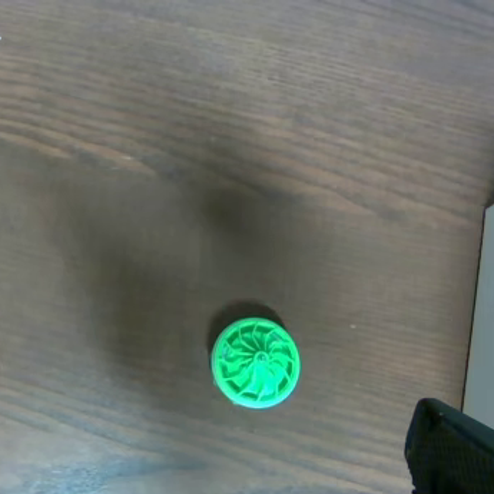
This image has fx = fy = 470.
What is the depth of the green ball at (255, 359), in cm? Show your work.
Real span ≈ 5.1 cm
Endpoints: (255, 318), (255, 408)
Span in pixels = 408 - 318 = 90 px
Depth = focal length × real span / span in pixels = 470 × 5.1 / 90 = 26.6 cm
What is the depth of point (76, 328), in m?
0.296
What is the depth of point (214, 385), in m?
0.290
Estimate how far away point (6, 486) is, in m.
0.265
